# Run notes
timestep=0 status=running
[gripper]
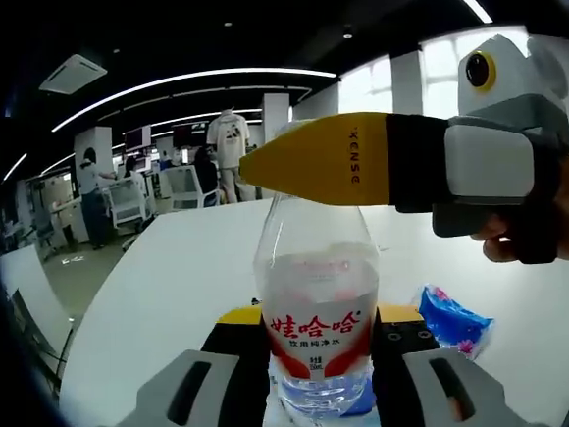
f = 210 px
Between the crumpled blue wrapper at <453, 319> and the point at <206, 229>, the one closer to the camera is the crumpled blue wrapper at <453, 319>.
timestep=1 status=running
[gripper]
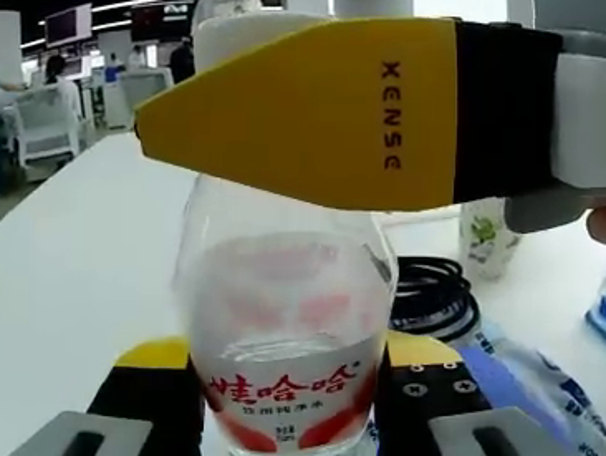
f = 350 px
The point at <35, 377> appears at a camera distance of 16 centimetres.
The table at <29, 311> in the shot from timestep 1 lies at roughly 22 centimetres from the camera.
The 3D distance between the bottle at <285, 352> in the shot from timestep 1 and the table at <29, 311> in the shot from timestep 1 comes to 26 centimetres.
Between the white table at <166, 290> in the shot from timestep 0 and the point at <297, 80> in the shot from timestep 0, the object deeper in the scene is the point at <297, 80> in the shot from timestep 0.
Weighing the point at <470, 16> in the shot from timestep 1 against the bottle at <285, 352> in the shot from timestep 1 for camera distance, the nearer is the bottle at <285, 352> in the shot from timestep 1.
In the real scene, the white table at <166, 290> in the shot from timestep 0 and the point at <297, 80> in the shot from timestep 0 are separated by 539 centimetres, point to point.
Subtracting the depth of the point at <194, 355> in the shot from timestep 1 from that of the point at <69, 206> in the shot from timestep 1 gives 31 centimetres.
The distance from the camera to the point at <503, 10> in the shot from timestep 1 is 238 centimetres.
